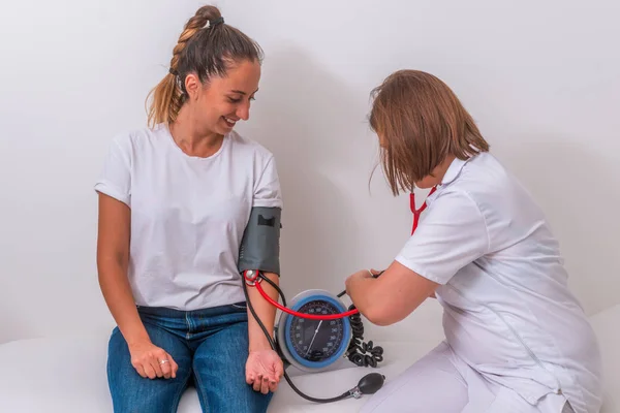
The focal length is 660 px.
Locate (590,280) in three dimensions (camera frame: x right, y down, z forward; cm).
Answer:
(84, 22, 198)

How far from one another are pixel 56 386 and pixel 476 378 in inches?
36.4

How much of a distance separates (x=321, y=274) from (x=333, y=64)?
2.01 ft

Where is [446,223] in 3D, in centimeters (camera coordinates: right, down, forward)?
(26, 3, 123)

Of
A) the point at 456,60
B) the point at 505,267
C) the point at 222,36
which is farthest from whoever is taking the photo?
the point at 456,60

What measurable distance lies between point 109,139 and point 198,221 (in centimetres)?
43

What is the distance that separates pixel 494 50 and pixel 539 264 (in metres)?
0.78

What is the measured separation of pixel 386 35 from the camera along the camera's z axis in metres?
1.82

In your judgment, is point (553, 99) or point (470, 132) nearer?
point (470, 132)

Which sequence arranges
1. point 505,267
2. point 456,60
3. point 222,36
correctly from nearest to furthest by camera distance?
point 505,267, point 222,36, point 456,60

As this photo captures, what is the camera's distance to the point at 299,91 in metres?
1.84

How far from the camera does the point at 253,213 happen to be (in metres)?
1.62

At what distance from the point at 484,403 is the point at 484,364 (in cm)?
8

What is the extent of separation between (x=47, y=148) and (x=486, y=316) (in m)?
1.23

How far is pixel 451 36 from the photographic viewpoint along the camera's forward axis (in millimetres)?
1830

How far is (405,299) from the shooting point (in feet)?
4.19

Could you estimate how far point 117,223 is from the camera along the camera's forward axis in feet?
5.03

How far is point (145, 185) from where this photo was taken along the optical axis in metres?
1.55

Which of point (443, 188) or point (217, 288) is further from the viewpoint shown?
point (217, 288)

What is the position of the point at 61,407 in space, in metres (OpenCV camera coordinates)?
(-0.53, 0.43, 1.41)

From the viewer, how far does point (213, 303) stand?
5.21ft

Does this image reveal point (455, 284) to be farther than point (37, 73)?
No

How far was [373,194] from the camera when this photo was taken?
192 centimetres
